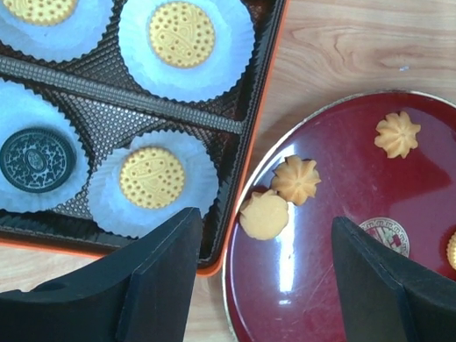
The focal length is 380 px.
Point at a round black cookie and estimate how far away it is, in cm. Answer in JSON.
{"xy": [36, 153], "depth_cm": 26.1}
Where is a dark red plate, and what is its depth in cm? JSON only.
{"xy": [408, 197], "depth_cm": 35.9}
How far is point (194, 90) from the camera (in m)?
0.280
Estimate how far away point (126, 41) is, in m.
0.266
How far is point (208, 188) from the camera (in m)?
0.297
